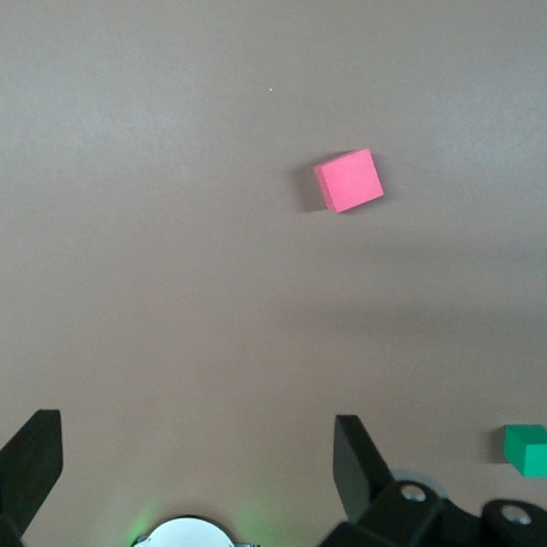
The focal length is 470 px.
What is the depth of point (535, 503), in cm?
68.4
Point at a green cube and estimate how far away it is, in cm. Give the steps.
Pixel: (535, 450)
Opposite edges: (533, 424), (533, 478)
Size in the image = 478 − 424 = 54 px
Real size ≈ 7.2 cm
Depth = focal length × real size ÷ size in the image = 470 × 7.2 ÷ 54 = 62.7 cm
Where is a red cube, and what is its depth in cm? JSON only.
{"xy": [348, 180], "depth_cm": 55.0}
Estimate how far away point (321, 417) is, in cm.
67.2
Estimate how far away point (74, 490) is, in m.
0.71
